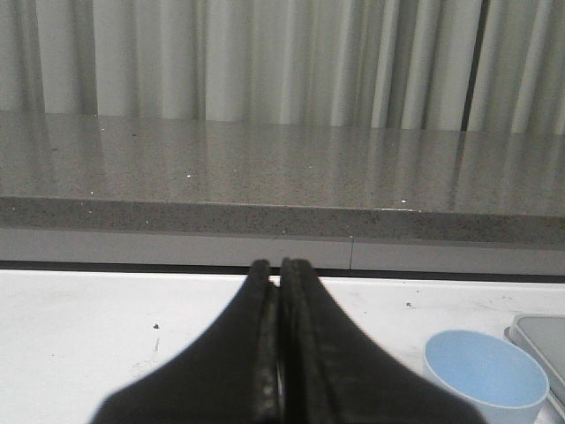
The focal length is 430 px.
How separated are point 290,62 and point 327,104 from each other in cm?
14.8

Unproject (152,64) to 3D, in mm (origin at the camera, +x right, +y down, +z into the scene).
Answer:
(-324, -316, 1079)

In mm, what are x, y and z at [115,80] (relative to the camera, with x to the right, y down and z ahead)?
(-413, -274, 1073)

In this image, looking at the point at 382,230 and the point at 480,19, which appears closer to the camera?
the point at 382,230

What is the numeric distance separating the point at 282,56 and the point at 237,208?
0.662 m

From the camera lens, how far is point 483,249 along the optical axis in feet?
1.784

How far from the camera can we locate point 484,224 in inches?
21.02

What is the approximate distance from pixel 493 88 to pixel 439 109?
142 millimetres

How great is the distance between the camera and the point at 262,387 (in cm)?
6.4

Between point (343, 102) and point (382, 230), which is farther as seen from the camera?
point (343, 102)

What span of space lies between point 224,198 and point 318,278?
441 millimetres

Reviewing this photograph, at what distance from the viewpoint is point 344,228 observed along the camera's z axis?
1.748 feet

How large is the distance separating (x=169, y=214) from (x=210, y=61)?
64.5cm

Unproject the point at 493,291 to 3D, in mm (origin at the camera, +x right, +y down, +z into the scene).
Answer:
(261, 123, 543)

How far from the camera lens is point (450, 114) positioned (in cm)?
113.9

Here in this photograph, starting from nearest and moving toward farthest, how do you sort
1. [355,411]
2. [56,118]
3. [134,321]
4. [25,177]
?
[355,411], [134,321], [25,177], [56,118]

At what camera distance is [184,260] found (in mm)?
550

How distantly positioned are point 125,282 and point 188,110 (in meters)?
0.673

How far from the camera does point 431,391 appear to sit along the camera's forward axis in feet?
0.206

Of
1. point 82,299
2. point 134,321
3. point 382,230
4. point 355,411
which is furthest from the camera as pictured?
point 382,230

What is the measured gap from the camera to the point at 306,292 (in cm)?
9.7

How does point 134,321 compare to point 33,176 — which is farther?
point 33,176

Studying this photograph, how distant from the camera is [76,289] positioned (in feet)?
1.657
